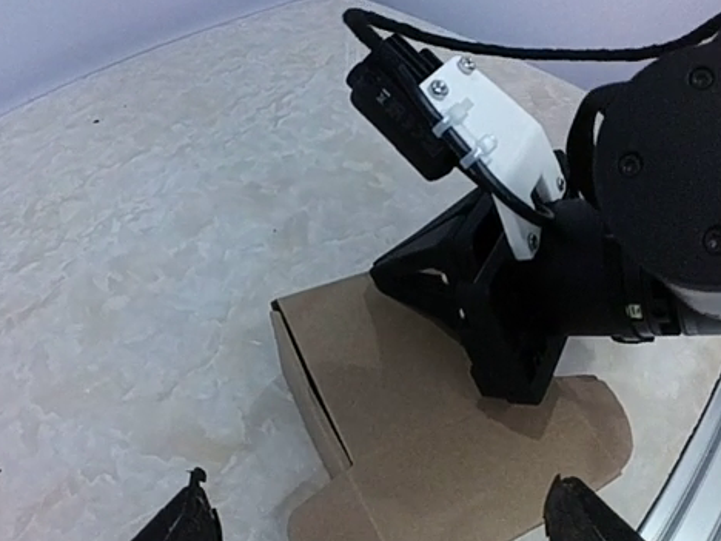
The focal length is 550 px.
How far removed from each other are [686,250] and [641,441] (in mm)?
241

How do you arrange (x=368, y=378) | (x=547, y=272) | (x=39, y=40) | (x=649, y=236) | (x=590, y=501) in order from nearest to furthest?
1. (x=590, y=501)
2. (x=649, y=236)
3. (x=547, y=272)
4. (x=368, y=378)
5. (x=39, y=40)

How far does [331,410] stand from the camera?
0.773 feet

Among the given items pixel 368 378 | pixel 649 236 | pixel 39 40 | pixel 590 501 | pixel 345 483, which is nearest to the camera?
pixel 590 501

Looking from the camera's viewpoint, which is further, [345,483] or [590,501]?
[345,483]

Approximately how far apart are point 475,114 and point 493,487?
14.6 centimetres

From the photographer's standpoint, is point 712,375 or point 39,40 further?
point 39,40

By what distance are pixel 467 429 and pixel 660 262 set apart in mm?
144

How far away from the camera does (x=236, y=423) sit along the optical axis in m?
0.296

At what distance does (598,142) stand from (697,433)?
27.0 centimetres

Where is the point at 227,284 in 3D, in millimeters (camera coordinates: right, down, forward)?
(-91, 10, 367)

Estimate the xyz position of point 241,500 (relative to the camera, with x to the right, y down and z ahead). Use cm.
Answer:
(-6.3, 12.1, 26.5)

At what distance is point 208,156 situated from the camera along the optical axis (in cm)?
46.7

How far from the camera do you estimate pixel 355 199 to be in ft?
1.413

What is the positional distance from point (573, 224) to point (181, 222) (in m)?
0.312

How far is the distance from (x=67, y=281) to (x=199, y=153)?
0.172m

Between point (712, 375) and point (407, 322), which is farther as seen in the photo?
point (712, 375)

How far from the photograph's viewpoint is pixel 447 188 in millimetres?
441

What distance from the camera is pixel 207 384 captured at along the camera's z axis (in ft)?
1.023

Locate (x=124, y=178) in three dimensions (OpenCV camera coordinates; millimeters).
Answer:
(-208, -79, 443)

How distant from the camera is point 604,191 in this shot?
0.111 m

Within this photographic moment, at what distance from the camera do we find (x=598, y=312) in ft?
0.594

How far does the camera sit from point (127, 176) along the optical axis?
17.55 inches
